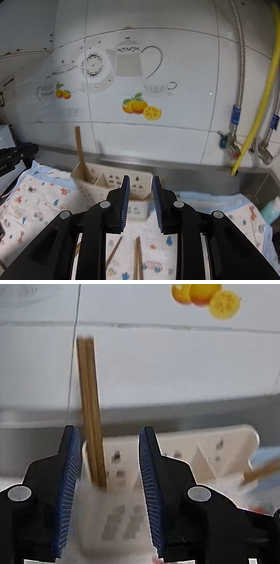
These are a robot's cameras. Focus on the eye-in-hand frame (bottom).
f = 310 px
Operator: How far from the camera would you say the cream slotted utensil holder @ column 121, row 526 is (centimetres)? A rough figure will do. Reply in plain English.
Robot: Seen from the camera, the cream slotted utensil holder @ column 121, row 526 lies at a depth of 29 cm.
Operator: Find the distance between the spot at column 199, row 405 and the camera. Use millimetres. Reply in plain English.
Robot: From the lens, the spot at column 199, row 405 is about 426 mm away.
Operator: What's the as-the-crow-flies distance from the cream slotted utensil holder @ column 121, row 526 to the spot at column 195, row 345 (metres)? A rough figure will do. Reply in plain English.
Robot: The distance of the cream slotted utensil holder @ column 121, row 526 from the spot at column 195, row 345 is about 0.23 m.
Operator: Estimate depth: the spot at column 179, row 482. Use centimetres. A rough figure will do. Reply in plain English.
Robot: The distance between the lens and the spot at column 179, row 482 is 9 cm.
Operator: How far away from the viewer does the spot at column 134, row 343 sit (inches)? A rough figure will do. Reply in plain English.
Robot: The range from the camera to the spot at column 134, row 343 is 13 in.
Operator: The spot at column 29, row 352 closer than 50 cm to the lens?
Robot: Yes
